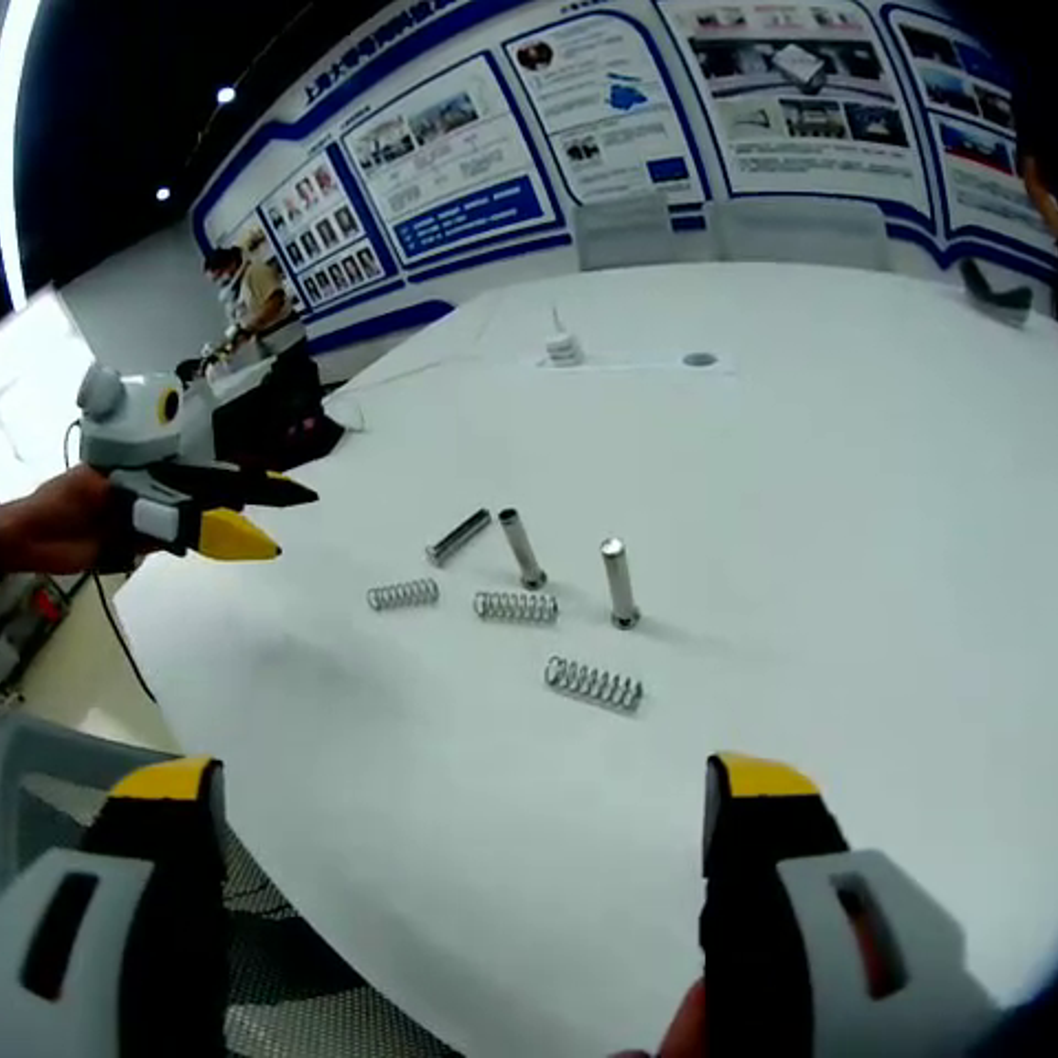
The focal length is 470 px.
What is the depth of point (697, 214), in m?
1.434
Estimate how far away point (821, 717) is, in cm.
15.8
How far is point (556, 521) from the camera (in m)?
0.333
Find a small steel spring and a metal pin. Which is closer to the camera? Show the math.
Small steel spring: at (490, 605), depth ≈ 28.5 cm
Metal pin: at (618, 571), depth ≈ 21.9 cm
Depths: 21.9 < 28.5
Closer: metal pin
